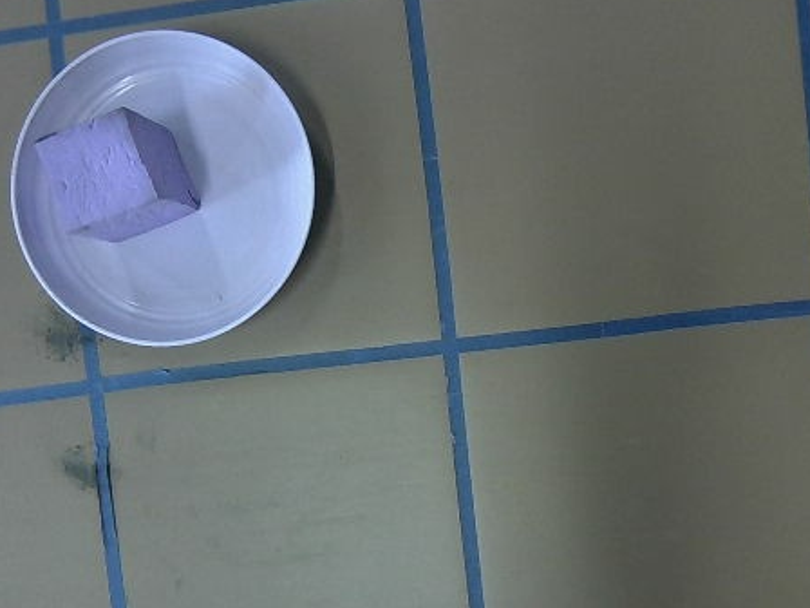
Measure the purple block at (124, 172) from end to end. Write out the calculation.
Real size: about 8.1 cm
Edge pixels: (55, 200), (178, 152)
Apparent size = sqrt((178 - 55)^2 + (200 - 152)^2) = 132 px
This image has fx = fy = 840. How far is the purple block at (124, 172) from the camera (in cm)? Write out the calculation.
Distance from the camera = focal length * real size / apparent size = 840 * 8.1 / 132 = 51.5 cm
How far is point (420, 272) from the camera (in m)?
0.54
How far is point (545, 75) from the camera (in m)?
0.53
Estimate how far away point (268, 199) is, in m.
0.54
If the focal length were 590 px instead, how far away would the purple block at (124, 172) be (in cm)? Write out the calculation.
Distance from the camera = focal length * real size / apparent size = 590 * 8.1 / 132 = 36.2 cm
